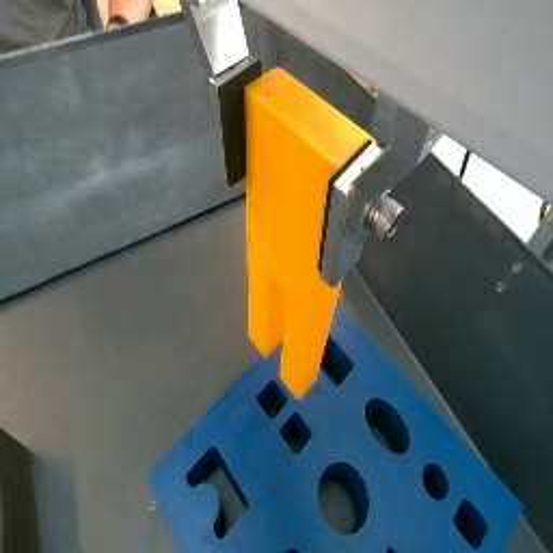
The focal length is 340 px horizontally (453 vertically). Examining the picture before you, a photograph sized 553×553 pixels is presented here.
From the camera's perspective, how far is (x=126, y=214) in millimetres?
465

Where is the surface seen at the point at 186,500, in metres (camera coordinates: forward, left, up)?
(0.280, 0.070, -0.141)

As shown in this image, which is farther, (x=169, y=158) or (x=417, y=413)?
(x=169, y=158)

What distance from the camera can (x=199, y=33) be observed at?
12.5 centimetres

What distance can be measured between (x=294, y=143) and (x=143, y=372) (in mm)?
324

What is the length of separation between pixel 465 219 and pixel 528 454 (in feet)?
0.58

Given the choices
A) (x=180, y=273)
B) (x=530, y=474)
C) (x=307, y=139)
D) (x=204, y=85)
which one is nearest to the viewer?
(x=307, y=139)

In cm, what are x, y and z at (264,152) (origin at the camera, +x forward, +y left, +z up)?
(14.7, 0.2, 4.1)

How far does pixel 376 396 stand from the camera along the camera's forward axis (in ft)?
1.07

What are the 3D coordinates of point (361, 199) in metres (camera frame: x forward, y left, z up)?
(0.111, -0.030, 0.019)

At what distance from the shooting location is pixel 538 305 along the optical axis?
0.951 feet

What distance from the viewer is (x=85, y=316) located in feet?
1.38

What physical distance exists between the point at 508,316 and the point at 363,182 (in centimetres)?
28.3

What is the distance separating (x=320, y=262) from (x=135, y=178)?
396 millimetres

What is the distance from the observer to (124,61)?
0.46 metres

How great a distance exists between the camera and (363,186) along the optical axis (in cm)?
11.0

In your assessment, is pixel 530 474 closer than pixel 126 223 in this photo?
Yes

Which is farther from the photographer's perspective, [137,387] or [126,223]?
[126,223]

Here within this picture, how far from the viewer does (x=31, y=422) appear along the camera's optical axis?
35.6 cm

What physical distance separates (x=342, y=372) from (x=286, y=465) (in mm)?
109

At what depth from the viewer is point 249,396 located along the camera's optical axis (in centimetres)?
32.4

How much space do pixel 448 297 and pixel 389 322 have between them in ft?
0.27

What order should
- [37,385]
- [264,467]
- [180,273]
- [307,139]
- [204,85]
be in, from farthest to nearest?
[204,85], [180,273], [37,385], [264,467], [307,139]
